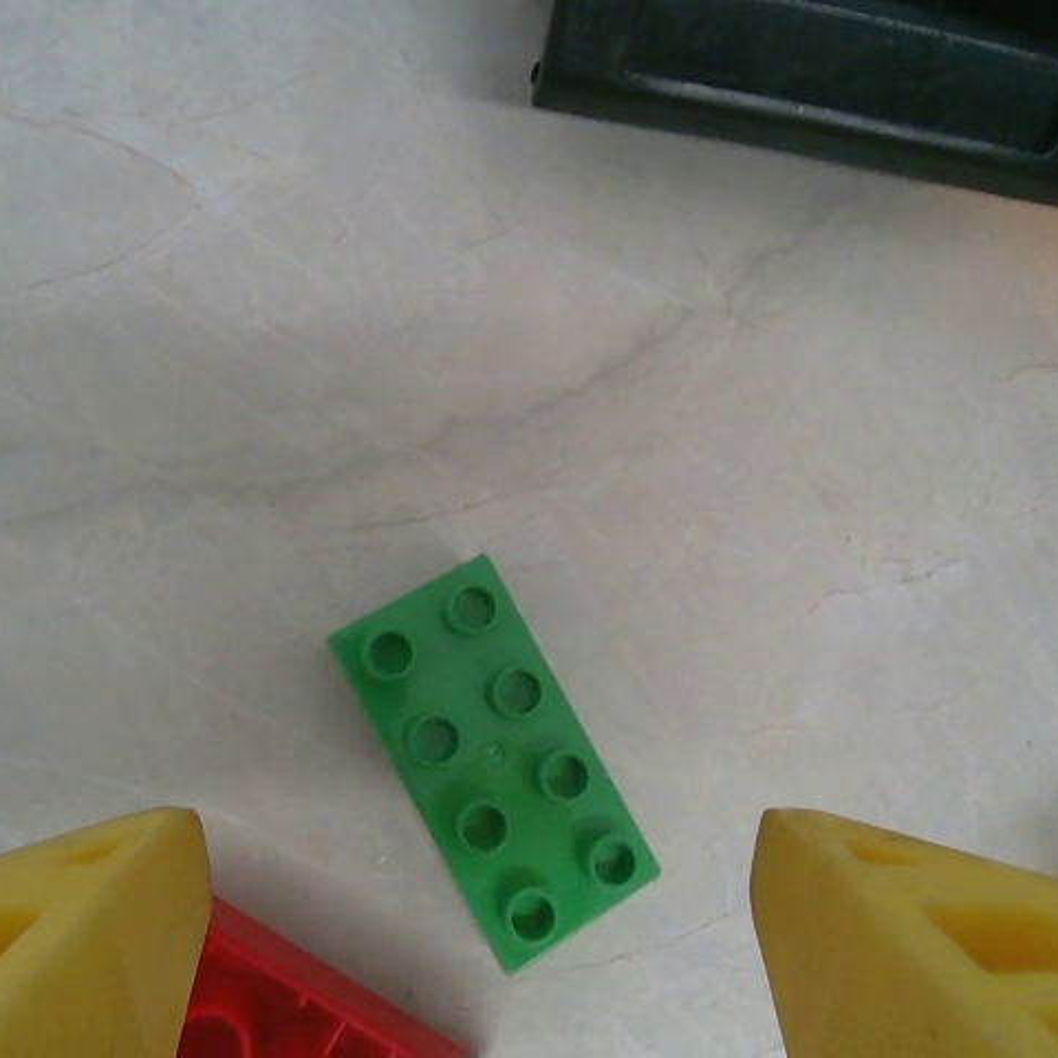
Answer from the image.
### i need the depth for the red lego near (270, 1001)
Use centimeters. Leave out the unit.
13.2

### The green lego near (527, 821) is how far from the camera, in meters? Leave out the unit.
0.144

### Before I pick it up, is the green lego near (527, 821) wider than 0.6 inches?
yes

